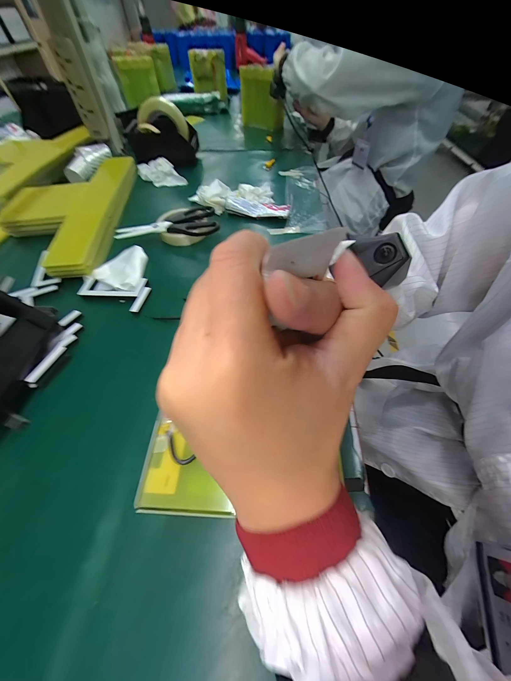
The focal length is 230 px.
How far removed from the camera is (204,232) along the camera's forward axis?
0.422m

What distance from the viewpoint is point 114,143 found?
67.0 centimetres

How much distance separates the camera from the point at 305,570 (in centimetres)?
8.8

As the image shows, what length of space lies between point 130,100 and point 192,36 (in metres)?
1.428

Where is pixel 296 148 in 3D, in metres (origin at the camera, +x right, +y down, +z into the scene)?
(0.124, -0.582, 0.697)

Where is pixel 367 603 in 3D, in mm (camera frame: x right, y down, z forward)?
(39, 91, 80)

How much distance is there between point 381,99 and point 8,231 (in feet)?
3.055

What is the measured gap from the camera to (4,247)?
473 mm

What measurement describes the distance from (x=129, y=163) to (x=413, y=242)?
66.7 cm

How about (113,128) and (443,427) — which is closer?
(443,427)

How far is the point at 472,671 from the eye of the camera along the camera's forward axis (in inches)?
3.46

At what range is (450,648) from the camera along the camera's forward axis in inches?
3.76

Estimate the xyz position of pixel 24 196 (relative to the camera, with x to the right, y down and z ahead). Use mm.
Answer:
(-469, -293, 468)

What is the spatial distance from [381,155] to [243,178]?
44.7cm

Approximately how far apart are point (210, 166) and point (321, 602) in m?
0.893

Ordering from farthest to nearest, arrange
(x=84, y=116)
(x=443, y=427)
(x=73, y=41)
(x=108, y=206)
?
1. (x=84, y=116)
2. (x=73, y=41)
3. (x=108, y=206)
4. (x=443, y=427)

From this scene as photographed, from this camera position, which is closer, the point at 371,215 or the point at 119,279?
the point at 119,279

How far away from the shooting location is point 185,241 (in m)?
0.440

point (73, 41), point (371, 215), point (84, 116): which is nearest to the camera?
point (73, 41)

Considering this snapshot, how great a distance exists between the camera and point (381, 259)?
0.447ft

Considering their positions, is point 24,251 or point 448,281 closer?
point 448,281

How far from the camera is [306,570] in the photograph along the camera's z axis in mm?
87

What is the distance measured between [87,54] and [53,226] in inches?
19.01
